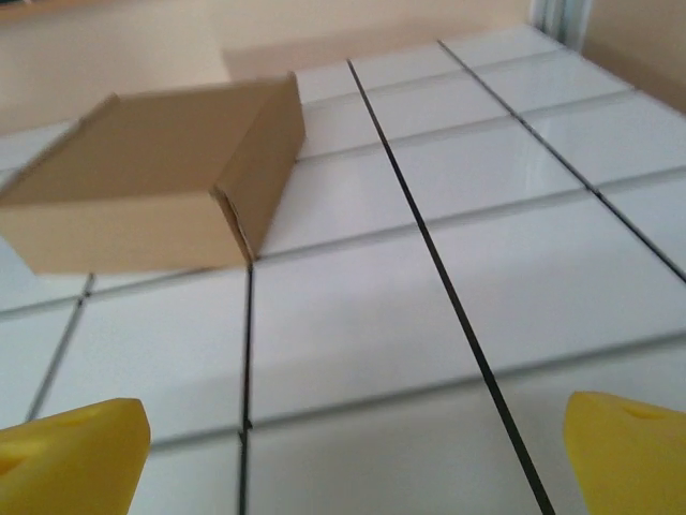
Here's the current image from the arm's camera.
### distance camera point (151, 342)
21.1 cm, roughly.

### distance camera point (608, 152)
26.4 cm, roughly.

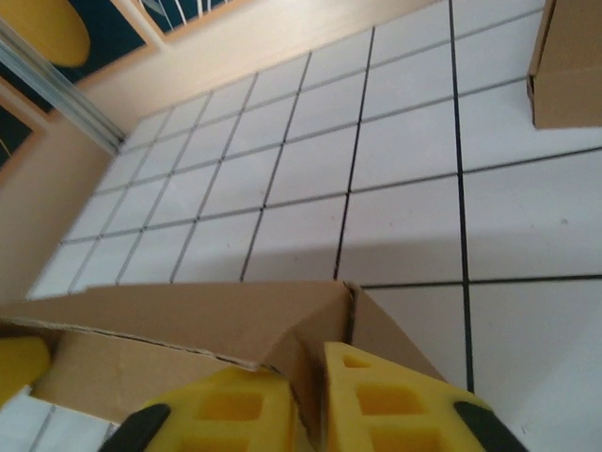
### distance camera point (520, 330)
22.0 cm, roughly.

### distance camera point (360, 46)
49.9 cm, roughly.

